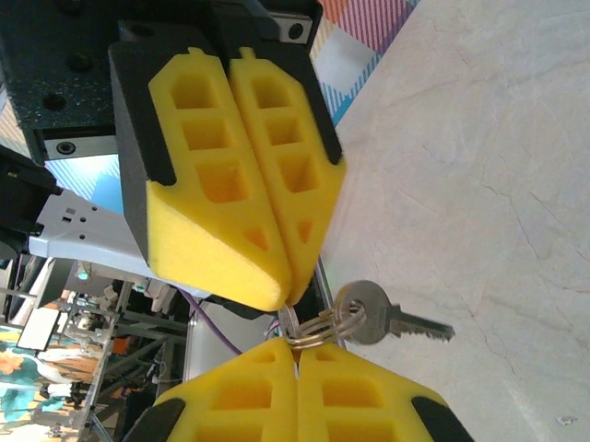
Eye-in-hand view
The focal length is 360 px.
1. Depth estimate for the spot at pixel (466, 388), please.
27.8 cm.
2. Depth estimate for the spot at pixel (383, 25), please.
59.9 cm.
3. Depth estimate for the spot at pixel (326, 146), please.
9.8 cm.
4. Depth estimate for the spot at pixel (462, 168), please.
35.4 cm.
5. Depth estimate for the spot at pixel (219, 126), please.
8.7 cm.
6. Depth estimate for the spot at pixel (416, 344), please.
33.3 cm.
